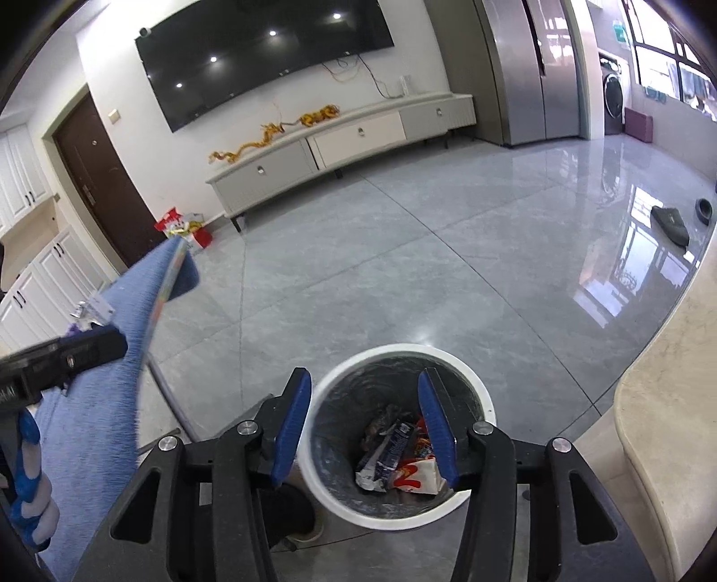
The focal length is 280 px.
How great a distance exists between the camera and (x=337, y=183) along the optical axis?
1624mm

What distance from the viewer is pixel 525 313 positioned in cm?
63.2

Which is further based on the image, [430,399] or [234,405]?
[234,405]

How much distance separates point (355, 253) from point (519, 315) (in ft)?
2.05

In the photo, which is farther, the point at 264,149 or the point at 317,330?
the point at 264,149

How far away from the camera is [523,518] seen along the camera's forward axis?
0.32 meters

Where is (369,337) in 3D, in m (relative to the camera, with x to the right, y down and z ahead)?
(0.014, 0.084, 0.739)

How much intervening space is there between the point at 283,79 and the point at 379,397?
1.88m

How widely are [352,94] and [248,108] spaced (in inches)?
27.31

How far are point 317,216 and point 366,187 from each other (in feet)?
1.09

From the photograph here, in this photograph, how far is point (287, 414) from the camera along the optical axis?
8.3 centimetres

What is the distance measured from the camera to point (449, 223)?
1000mm

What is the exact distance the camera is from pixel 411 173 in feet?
4.74

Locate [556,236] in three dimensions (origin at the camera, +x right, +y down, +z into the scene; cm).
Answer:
(68.3, -24.6, 78.8)

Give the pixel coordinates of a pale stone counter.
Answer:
[663,425]

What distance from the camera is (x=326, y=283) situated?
3.142 feet

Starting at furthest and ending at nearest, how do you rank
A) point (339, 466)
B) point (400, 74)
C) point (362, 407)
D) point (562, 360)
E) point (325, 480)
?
point (400, 74)
point (562, 360)
point (362, 407)
point (339, 466)
point (325, 480)

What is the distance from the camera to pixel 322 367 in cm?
71.3
